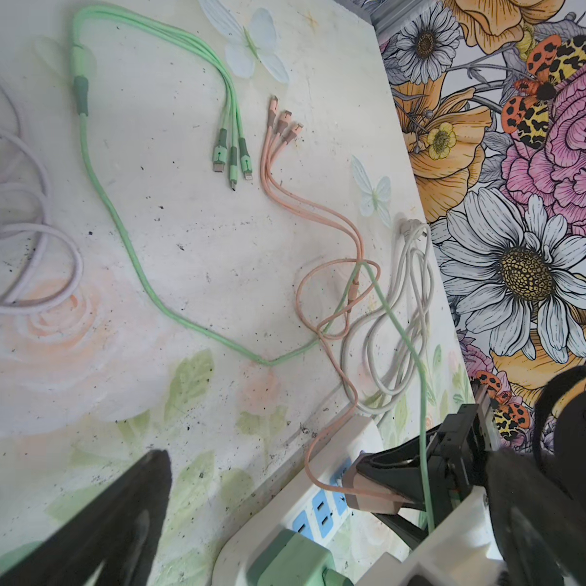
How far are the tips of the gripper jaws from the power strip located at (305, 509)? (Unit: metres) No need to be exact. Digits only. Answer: 0.21
